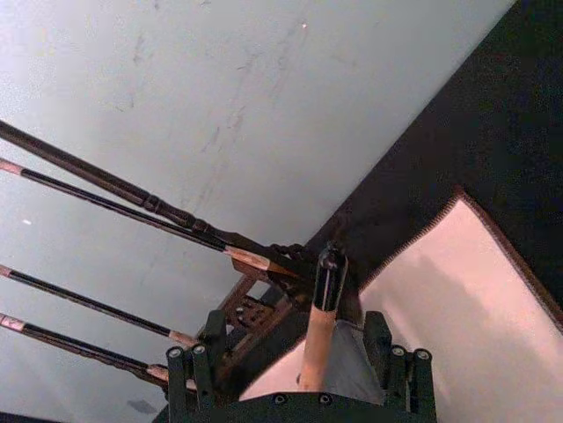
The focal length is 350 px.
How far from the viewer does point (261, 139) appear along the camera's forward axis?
407 mm

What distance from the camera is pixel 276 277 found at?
285 mm

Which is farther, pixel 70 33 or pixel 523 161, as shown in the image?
pixel 70 33

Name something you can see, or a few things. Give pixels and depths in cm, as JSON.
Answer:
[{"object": "shaft", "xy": [313, 339], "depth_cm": 19.3}]

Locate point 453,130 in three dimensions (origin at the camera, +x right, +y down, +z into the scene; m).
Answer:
(0.155, -0.072, 0.308)

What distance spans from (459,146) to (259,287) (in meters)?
0.367

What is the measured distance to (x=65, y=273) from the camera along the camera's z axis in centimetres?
55.4

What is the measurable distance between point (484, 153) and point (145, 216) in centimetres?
26.2

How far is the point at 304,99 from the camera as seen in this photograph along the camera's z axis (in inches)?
14.83

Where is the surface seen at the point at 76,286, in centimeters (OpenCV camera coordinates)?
(-33.8, 12.5, 57.4)

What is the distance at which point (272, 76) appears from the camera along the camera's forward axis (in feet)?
1.191

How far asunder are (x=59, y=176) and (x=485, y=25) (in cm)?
51.3

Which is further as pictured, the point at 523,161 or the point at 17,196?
the point at 17,196

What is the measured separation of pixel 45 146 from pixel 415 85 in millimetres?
343

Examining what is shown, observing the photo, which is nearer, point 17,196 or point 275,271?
point 275,271

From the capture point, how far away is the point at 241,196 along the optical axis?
0.456 meters

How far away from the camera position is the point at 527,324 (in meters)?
0.184

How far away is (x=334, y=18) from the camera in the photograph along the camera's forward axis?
0.330 m
